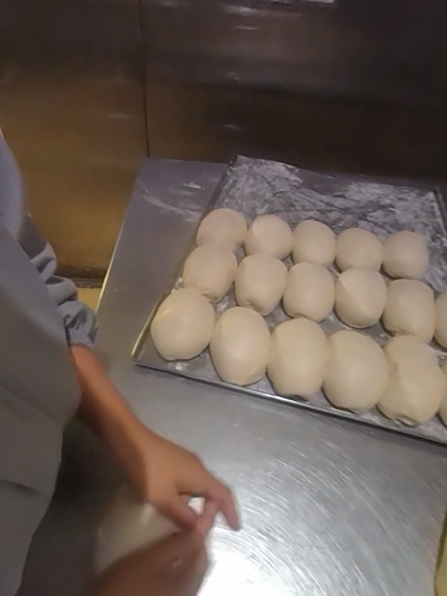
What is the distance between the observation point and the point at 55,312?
32.7 cm

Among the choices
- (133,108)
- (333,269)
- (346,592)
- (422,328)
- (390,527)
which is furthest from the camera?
(133,108)

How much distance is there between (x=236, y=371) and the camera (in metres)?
0.51

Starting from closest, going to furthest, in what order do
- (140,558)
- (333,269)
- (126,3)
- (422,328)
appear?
(140,558)
(422,328)
(333,269)
(126,3)

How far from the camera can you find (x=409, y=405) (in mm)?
494

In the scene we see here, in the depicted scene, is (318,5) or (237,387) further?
(318,5)

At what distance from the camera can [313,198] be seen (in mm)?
917

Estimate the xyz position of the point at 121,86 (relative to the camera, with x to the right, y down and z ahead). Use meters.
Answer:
(-0.366, -0.762, 1.294)

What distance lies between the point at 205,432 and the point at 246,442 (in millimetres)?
56

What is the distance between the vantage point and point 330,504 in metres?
0.43

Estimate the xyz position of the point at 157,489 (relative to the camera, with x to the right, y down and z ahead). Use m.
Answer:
(-0.063, 0.184, 0.345)

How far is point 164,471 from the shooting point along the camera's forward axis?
1.152 feet

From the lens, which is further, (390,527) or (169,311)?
(169,311)

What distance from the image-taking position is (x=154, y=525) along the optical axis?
0.33m

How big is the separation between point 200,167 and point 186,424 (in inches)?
29.07

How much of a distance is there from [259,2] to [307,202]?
824 mm

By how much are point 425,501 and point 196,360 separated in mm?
350

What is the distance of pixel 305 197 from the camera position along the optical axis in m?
0.91

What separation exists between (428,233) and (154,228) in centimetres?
64.3

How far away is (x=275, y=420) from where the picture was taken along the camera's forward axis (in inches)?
19.62

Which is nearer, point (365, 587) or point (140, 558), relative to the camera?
point (140, 558)

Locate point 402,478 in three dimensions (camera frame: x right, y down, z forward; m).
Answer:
(0.231, 0.234, 0.465)

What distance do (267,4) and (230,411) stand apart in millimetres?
1355
